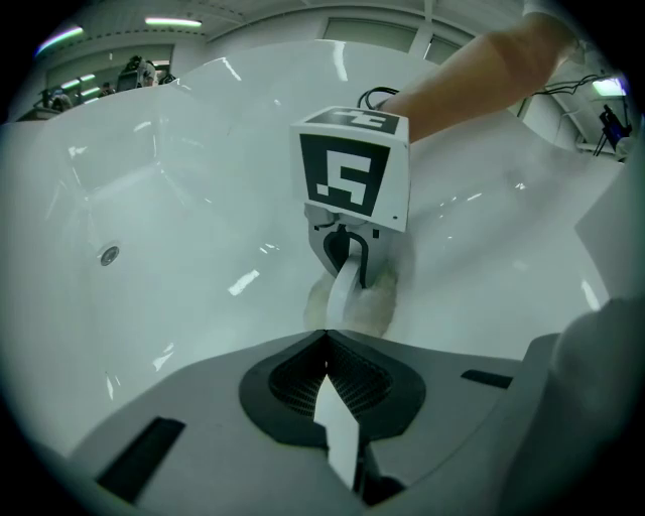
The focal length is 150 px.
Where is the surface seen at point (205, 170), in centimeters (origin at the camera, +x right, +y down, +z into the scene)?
(-36.4, -26.1, 36.0)

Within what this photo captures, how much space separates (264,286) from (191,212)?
1.078ft

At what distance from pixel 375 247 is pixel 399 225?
6.3 cm

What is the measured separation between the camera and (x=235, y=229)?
1.150 ft

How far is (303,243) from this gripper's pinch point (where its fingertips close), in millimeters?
215

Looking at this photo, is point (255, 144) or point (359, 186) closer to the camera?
point (359, 186)

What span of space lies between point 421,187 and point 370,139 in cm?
17.7

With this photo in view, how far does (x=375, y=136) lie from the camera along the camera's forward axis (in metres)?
0.069

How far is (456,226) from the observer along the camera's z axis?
0.192 meters

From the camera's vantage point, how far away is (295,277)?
0.997 feet

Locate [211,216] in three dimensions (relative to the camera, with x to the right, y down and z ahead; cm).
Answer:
(-31.6, -11.1, 36.3)

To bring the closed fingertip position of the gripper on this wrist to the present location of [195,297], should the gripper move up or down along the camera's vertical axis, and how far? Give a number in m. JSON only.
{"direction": "down", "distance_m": 0.049}

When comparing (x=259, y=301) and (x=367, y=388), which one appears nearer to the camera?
(x=367, y=388)

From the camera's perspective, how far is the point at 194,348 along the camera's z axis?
0.286 meters

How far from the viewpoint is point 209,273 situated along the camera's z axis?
0.308 metres

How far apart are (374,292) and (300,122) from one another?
20.9 centimetres

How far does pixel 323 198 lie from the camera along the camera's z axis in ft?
0.380

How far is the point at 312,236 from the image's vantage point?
18.8 cm

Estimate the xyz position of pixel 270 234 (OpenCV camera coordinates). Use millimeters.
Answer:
(-121, -49, 331)

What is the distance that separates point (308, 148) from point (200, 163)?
52.0 cm

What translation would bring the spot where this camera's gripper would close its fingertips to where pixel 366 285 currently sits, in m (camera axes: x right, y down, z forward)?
(0.050, -0.012, 0.094)

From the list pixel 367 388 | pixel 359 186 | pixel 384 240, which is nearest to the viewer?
pixel 367 388

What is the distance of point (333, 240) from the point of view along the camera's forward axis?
0.195m

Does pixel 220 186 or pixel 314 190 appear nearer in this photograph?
pixel 314 190

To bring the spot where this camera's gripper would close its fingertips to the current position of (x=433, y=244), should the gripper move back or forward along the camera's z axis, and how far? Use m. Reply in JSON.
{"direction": "forward", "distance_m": 0.107}

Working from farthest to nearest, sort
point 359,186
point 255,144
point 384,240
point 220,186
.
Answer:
point 220,186 > point 255,144 > point 384,240 > point 359,186

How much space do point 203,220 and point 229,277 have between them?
0.659 feet
